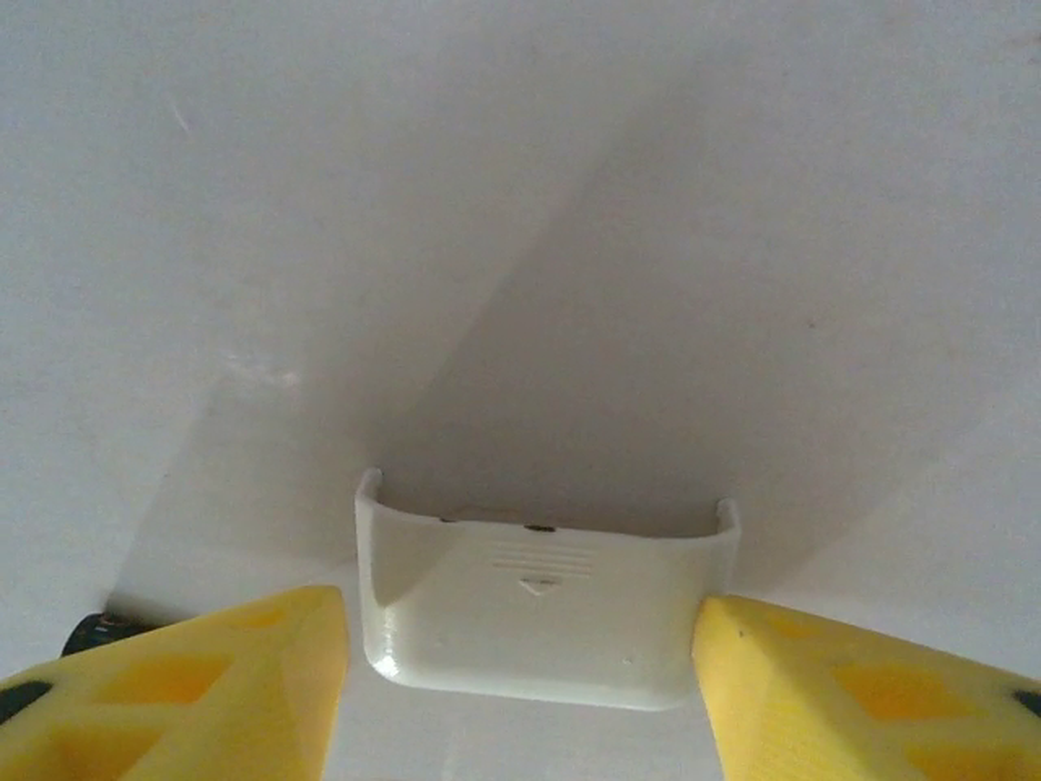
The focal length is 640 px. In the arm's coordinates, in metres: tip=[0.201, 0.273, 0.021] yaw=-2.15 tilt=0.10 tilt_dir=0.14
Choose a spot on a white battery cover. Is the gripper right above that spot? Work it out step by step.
White battery cover: pixel (545, 635)
Where the gripper would land: (526, 619)
Error right in the picture ≈ 0.003 m
Error up in the picture ≈ -0.001 m
Picture right, in the arm's axes = (cos(yaw), sin(yaw)) = (cos(-2.15), sin(-2.15)) = (-0.547, -0.837)
Picture up, in the arm's axes = (-sin(yaw), cos(yaw)) = (0.837, -0.547)
Move = error right × picture right + error up × picture up = 0.003 × (-0.547, -0.837) + (-0.001) × (0.837, -0.547) = (-0.002, -0.002) m
Goal = tip + move = (0.201, 0.273) + (-0.002, -0.002) = (0.199, 0.271) m
Distance to move = √((-0.002)² + (-0.002)²) = 0.003 m
Lined up (within 0.02 m)? 0.003 < 0.02, so yes
